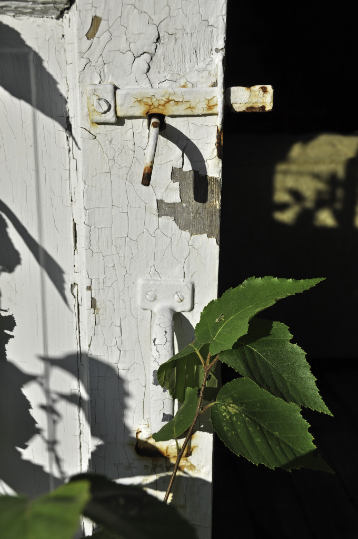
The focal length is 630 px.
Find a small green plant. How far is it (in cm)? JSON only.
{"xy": [259, 385], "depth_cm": 52.5}
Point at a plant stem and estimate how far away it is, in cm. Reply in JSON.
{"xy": [193, 423], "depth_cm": 53.7}
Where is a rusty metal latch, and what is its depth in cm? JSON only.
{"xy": [174, 107], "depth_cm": 56.1}
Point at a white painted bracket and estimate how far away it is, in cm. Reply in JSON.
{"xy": [162, 336], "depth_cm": 59.1}
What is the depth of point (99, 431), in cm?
64.6
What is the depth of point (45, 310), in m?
0.65
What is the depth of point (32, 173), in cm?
62.0
